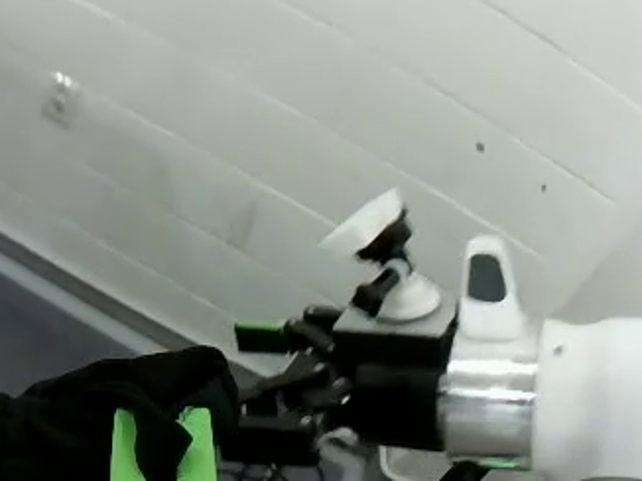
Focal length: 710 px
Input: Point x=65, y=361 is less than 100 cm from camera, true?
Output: Nope.
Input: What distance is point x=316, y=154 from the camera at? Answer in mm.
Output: Looks like 1510 mm.
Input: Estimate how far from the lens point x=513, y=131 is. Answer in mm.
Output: Maybe 1384 mm.
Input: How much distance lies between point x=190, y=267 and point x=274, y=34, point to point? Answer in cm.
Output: About 65.9 cm apart.
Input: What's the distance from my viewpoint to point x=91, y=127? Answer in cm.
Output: Close to 158.8 cm.
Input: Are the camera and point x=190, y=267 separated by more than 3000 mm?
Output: Nope.
